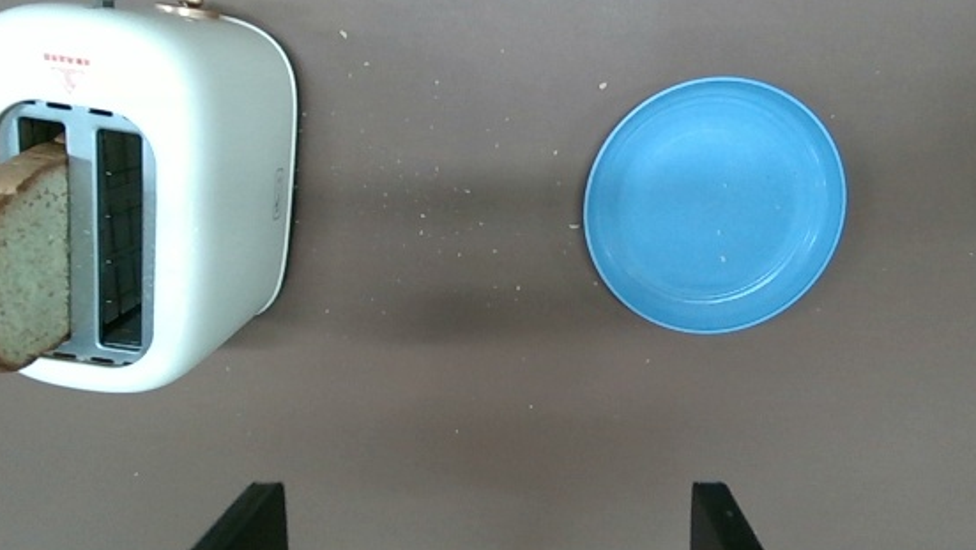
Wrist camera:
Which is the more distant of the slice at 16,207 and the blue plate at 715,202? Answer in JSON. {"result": "blue plate"}
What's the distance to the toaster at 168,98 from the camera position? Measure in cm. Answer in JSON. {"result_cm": 36.3}
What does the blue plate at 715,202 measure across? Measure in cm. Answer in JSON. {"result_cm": 19.9}
